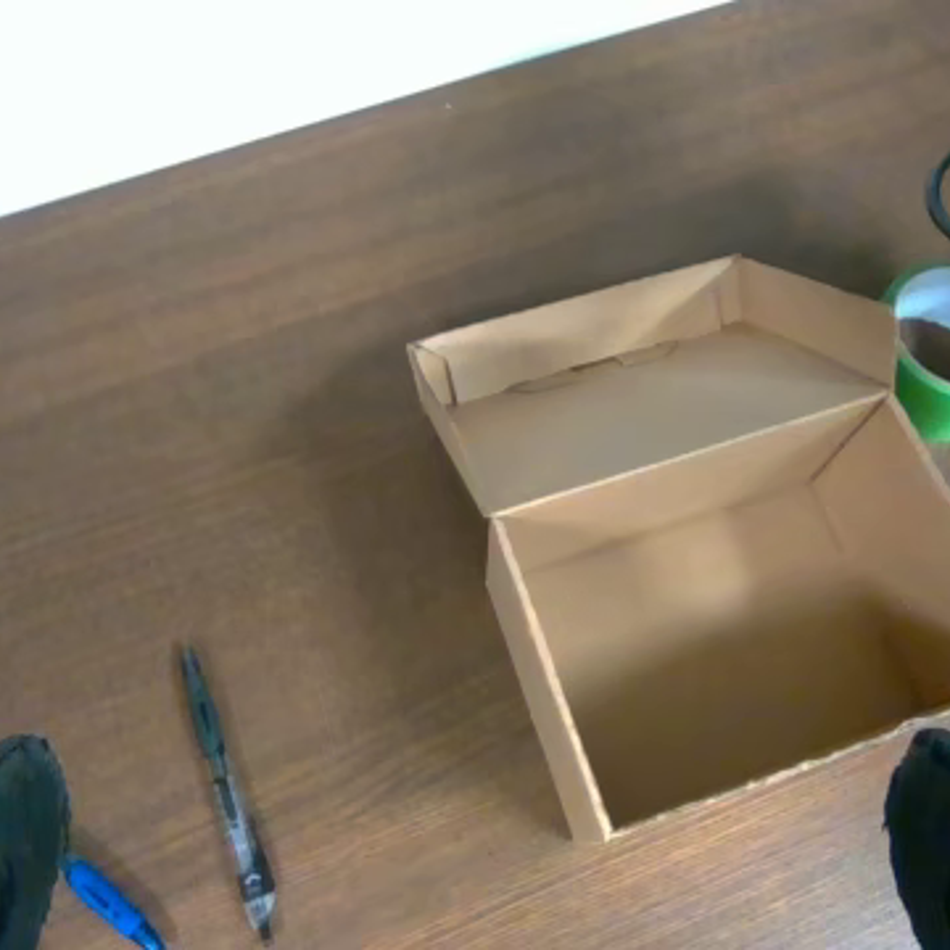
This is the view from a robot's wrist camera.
(1) does the blue pen at (93, 887) fall within 200 mm of gripper tips
Answer in JSON.
Solution: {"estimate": false}
(2) Does the grey pen at (257, 882) lie closer than 710 mm to the tips of the claw? Answer in JSON.
Solution: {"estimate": true}
